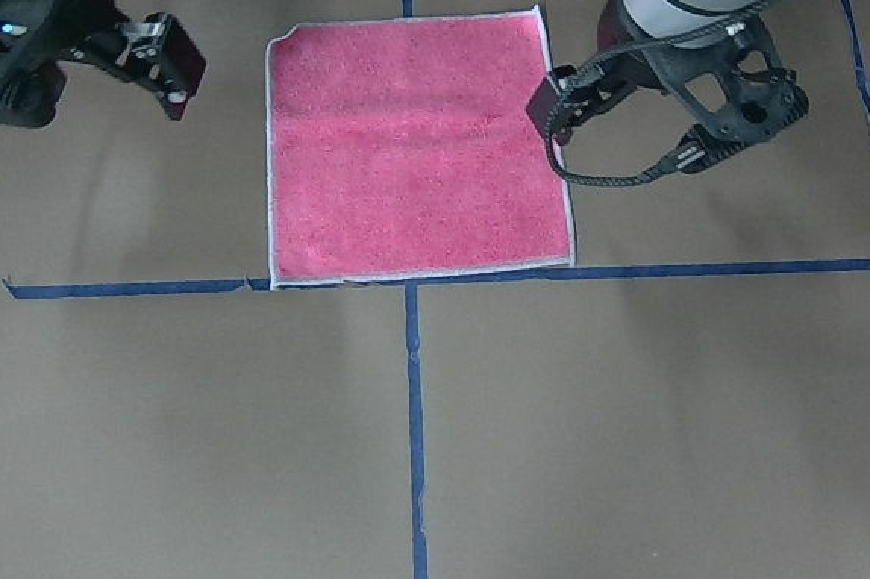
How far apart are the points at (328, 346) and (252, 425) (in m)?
0.080
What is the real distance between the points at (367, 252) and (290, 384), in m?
0.118
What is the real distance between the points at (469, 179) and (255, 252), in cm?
18.3
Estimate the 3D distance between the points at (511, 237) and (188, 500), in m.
0.312
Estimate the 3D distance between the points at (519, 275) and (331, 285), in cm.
15.0
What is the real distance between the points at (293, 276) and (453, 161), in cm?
16.2
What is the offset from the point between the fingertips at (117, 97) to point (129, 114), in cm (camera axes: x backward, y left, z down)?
-14.1, 3.9, 0.6
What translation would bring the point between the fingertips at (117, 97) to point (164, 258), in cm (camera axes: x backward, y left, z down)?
-9.2, -0.5, 12.3
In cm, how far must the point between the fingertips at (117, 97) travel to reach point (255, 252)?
17.2
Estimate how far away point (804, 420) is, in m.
0.805
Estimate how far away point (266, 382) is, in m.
0.797
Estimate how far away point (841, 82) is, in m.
0.926
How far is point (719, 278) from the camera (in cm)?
84.9
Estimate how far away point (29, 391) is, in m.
0.785
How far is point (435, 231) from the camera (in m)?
0.846
